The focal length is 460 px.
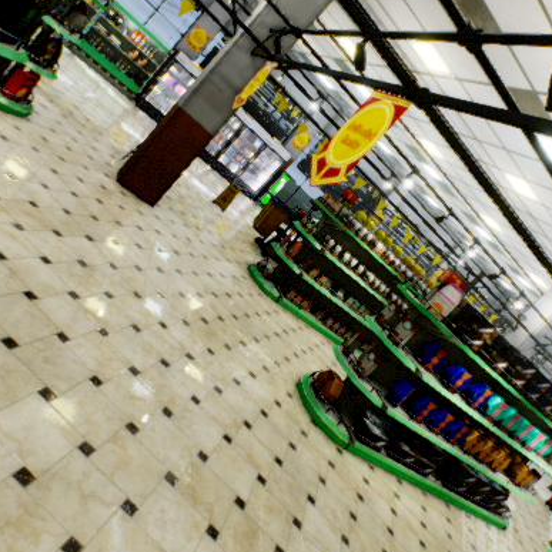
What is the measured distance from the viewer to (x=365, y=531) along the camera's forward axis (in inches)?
178

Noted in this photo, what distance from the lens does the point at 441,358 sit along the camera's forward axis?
227 inches

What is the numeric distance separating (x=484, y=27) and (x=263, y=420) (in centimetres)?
540

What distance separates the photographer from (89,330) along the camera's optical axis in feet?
12.8

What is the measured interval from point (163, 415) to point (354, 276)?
5.72 m

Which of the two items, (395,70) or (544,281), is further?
(544,281)

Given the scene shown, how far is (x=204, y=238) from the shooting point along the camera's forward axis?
854cm

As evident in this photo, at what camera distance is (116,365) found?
149 inches

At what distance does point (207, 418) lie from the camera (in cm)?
411

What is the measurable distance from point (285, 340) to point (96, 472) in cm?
464

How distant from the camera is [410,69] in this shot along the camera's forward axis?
8524 mm

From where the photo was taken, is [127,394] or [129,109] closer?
[127,394]

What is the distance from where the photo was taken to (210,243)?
8596 millimetres

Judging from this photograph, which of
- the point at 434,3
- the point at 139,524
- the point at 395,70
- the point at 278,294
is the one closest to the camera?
the point at 395,70

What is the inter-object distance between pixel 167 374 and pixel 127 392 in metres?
0.60

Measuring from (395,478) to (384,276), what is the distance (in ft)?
15.0

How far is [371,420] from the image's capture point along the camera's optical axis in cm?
605

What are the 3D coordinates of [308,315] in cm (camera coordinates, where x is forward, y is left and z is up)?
(901, -69, -76)

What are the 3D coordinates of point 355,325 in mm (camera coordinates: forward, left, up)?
(10172, -1831, -1096)

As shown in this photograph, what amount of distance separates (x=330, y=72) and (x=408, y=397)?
4105 millimetres

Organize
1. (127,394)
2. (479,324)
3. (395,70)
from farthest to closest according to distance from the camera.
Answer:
(479,324)
(127,394)
(395,70)

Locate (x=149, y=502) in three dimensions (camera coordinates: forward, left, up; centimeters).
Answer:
(297, 76, -139)

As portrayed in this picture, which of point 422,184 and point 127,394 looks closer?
point 127,394
